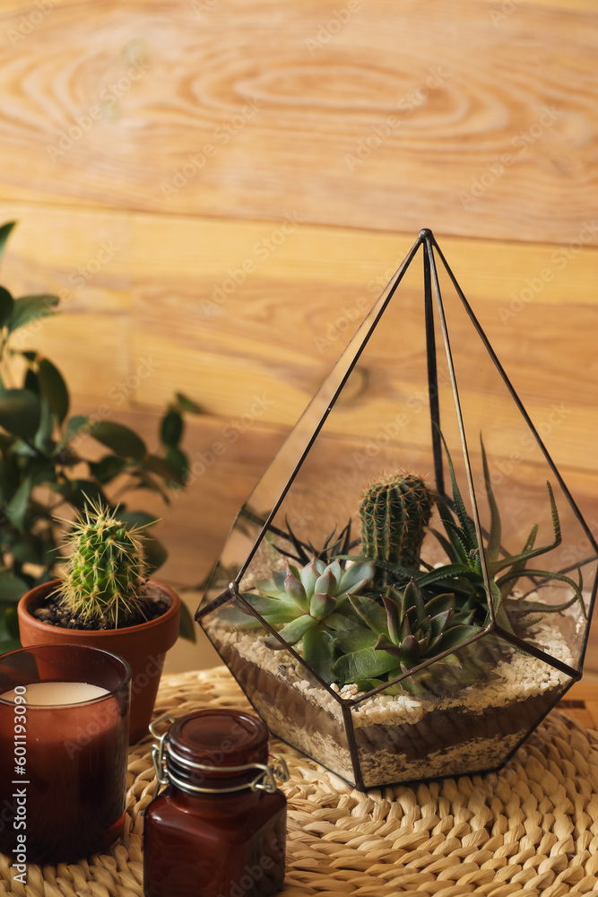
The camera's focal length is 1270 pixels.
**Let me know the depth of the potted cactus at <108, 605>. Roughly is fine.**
About 64 cm.

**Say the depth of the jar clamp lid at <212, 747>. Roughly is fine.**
Around 52 cm.

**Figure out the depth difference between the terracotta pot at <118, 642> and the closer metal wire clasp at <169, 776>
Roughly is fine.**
The terracotta pot at <118, 642> sits 10 cm further back.

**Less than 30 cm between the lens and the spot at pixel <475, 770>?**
Nope

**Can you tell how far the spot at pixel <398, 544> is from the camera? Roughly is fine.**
It's about 64 cm away.

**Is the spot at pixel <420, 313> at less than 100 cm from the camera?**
Yep

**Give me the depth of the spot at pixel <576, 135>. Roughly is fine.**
Its depth is about 84 cm.

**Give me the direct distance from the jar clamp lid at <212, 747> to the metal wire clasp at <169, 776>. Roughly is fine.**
approx 3 cm

